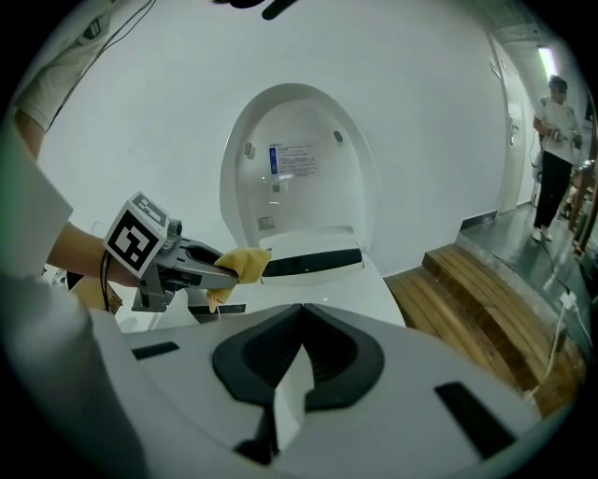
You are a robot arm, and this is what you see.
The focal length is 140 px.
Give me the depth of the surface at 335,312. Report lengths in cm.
8.5 centimetres
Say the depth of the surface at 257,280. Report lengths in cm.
20.4 centimetres
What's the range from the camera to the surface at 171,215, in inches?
18.6 inches
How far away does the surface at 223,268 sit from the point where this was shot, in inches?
7.8 inches
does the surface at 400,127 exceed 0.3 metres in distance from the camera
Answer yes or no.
yes
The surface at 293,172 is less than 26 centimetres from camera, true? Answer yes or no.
no
